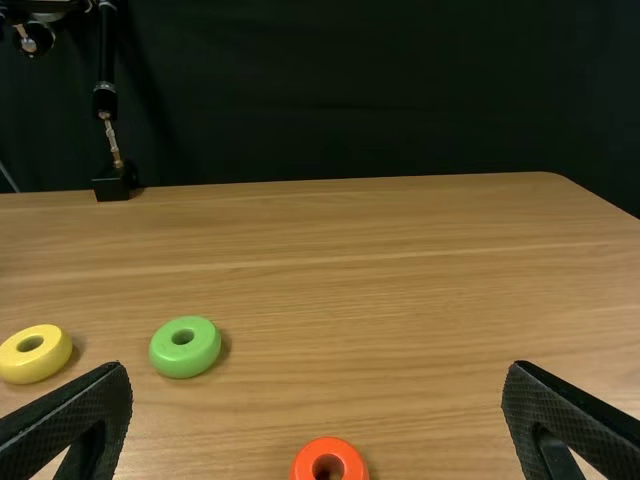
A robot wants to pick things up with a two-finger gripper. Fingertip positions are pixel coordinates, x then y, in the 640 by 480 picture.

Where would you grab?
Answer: [[138, 368], [233, 338]]

